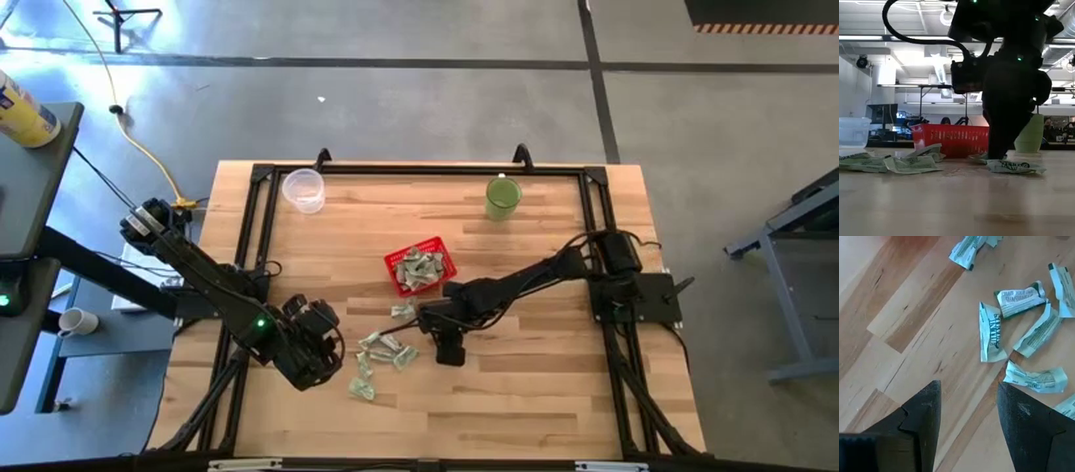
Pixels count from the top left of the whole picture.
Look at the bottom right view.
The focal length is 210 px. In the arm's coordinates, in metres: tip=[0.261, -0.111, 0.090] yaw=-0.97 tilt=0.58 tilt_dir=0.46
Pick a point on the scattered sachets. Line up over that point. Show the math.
Scattered sachets: pixel (1037, 334)
Where the gripper would land: (954, 398)
Gap right in the picture ~ 0.083 m
Gap up in the picture ~ 0.062 m
Picture right, in the arm's axes = (cos(yaw), sin(yaw)) = (cos(-0.97), sin(-0.97)) = (0.565, -0.825)
Picture up, in the arm's axes = (-sin(yaw), cos(yaw)) = (0.825, 0.565)
Move = gap right * picture right + gap up * picture up = 0.083 * (0.565, -0.825) + 0.062 * (0.825, 0.565) = (0.098, -0.033) m
Goal = tip + move = (0.261, -0.111) + (0.098, -0.033) = (0.359, -0.144) m
Length of the move = sqrt(0.098**2 + (-0.033)**2) = 0.103 m
Lined up before moving (within 0.02 m)? 0.103 >= 0.02, so no
